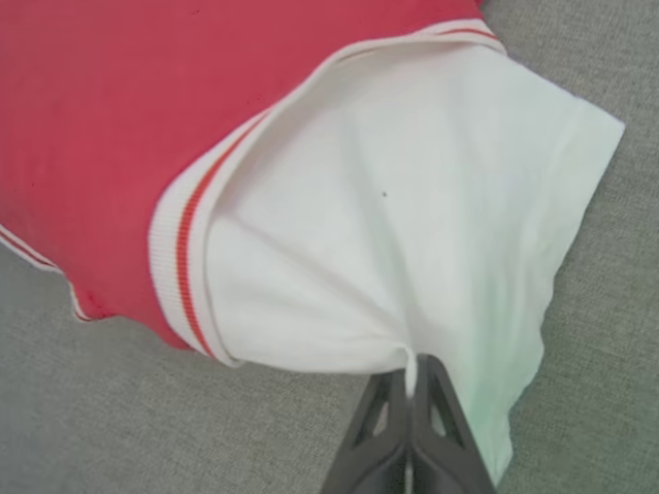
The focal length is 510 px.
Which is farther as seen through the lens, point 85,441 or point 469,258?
point 85,441

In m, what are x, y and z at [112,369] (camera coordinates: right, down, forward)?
(-0.088, 0.051, 0.217)

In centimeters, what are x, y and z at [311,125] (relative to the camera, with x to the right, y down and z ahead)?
(-0.5, -3.7, 16.4)

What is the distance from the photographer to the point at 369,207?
0.471ft

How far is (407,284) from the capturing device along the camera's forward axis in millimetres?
130

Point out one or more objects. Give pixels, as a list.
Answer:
- garment [107,65]

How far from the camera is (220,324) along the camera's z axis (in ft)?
0.45

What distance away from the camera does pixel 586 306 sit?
154 millimetres

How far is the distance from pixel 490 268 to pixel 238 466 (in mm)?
114

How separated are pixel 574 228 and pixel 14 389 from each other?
241 mm

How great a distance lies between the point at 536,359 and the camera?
0.14m

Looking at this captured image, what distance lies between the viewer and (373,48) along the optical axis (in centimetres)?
17.8

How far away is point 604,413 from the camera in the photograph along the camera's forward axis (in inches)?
5.46

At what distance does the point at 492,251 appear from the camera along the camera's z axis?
147 millimetres

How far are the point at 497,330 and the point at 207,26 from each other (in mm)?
167

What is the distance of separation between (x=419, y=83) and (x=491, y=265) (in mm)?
69

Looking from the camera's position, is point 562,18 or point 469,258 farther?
point 562,18
